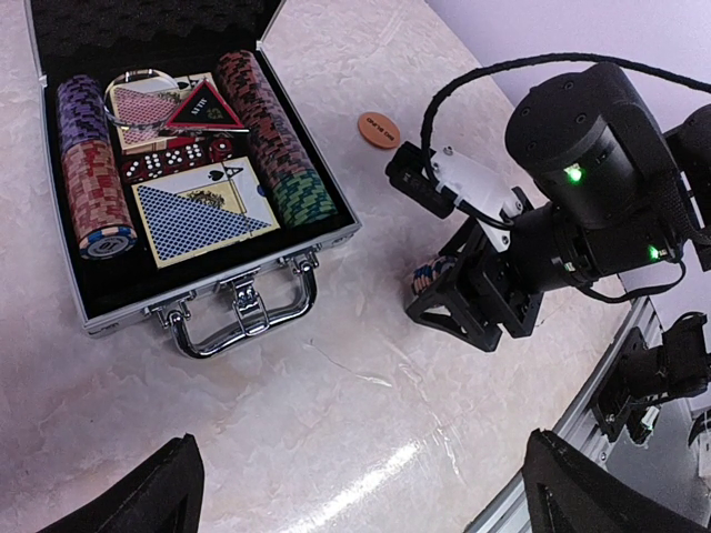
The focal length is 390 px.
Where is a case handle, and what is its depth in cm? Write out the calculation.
Position in the image: (256, 319)
Edges: (231, 279), (252, 335)
Apparent span = √((252 - 231)² + (335 - 279)²) = 60 px
Physical span ≈ 3.9 cm
Distance from the camera = focal length × physical span / apparent span = 390 × 3.9 / 60 = 25.4 cm
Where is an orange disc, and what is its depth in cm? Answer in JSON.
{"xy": [379, 130], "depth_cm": 39.1}
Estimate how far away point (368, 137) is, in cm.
38.0
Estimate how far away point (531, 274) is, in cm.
24.0
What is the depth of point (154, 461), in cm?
7.6
